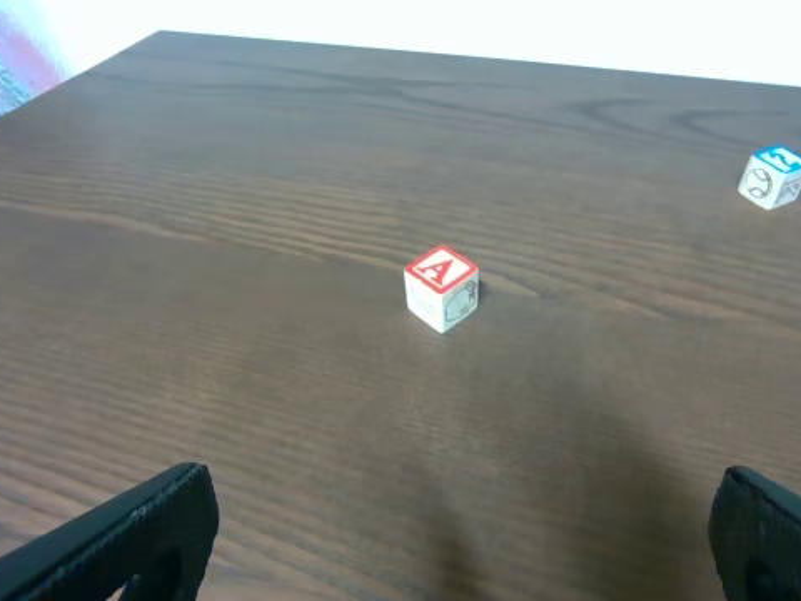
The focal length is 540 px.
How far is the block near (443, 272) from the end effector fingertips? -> About 200 mm.
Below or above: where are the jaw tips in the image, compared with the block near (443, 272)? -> Below.
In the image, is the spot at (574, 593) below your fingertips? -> Yes.
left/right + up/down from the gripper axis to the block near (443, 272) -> Left 9 mm, down 41 mm.
